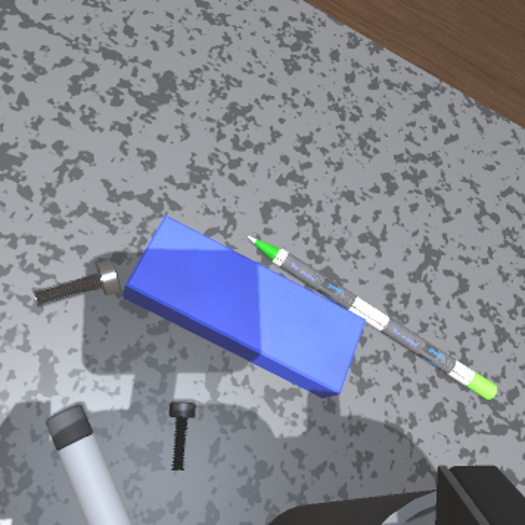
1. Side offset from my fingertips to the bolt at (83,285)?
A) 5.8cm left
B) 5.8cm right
A)
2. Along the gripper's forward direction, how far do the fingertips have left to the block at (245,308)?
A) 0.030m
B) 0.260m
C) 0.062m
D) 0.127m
D)
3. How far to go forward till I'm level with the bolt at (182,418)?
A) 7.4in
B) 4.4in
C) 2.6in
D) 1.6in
B)
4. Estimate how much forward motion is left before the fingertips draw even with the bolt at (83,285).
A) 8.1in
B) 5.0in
B)
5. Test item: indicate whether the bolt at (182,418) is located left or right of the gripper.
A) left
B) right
A)
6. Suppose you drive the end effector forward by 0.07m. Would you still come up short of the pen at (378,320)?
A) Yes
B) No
A)
